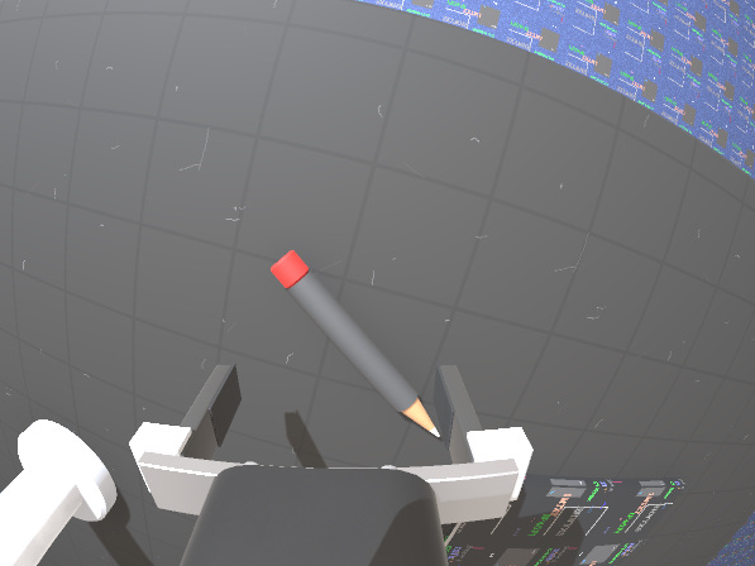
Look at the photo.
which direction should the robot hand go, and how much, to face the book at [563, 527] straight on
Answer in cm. Right 14.6 centimetres; down 13.5 centimetres.
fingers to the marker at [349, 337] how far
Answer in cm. 2.4 centimetres.
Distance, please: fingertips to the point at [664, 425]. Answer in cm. 21.5 centimetres.
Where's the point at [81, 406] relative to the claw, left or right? Left.
